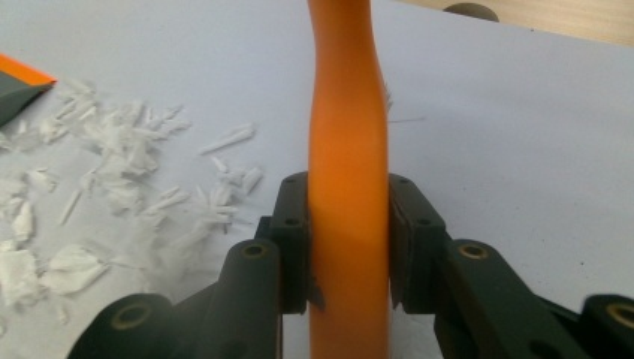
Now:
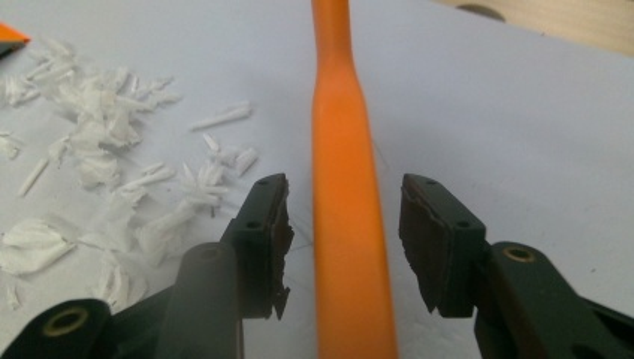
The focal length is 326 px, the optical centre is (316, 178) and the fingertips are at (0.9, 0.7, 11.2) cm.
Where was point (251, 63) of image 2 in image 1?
[252, 85]
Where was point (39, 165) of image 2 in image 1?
[73, 196]
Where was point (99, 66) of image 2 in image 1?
[117, 101]
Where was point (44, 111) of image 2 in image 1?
[73, 146]
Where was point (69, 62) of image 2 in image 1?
[91, 99]
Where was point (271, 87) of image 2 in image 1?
[271, 107]
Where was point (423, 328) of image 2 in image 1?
[420, 325]
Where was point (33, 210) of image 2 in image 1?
[72, 236]
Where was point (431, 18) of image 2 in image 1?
[421, 23]
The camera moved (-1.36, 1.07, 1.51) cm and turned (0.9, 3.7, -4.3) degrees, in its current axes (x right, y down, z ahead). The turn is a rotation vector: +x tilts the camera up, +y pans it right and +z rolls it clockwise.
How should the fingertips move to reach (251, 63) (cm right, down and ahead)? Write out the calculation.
In image 1: (252, 85)
Lens distortion: small
Corrected for the turn = (252, 85) rotated by (-0.9, -3.7, 4.3) degrees = (237, 84)
Disparity in y = 84 - 63 = 21 px
Pixels from centre = 84 - 178 = -94 px
Depth = (focal length · move down - pixels from centre · move ahead) / disparity = (326 · 1.07 - (-94) · 1.51) / 21 = (348.82 - (-141.94)) / 21 = 490.76 / 21 = 23.4 cm
Right of the camera = (x - centre x) · depth / focal length = (251 - 316) · 23.4 / 326 = -4.7 cm
Down from the camera = (y - centre y) · depth / focal length = (63 - 178) · 23.4 / 326 = -8.3 cm
Offset = (right, down, depth) - fingertips = (-4.7, -8.3, 23.4) - (0.9, 0.7, 11.2) = (-5.6, -9.0, 12.2) cm
Between the fingers? no
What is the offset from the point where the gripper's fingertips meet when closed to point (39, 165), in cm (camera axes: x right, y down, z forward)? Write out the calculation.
In image 1: (73, 196)
Lens distortion: small
Corrected for the turn = (73, 196) rotated by (-0.9, -3.7, 4.3) degrees = (37, 182)
Disparity in y = 182 - 165 = 17 px
Pixels from centre = 182 - 178 = 4 px
Depth = (focal length · move down - pixels from centre · move ahead) / disparity = (326 · 1.07 - 4 · 1.51) / 17 = (348.82 - 6.04) / 17 = 342.78 / 17 = 20.2 cm
Right of the camera = (x - centre x) · depth / focal length = (39 - 316) · 20.2 / 326 = -17.2 cm
Down from the camera = (y - centre y) · depth / focal length = (165 - 178) · 20.2 / 326 = -0.8 cm
Offset = (right, down, depth) - fingertips = (-17.2, -0.8, 20.2) - (0.9, 0.7, 11.2) = (-18.1, -1.5, 9.0) cm
Between the fingers? no
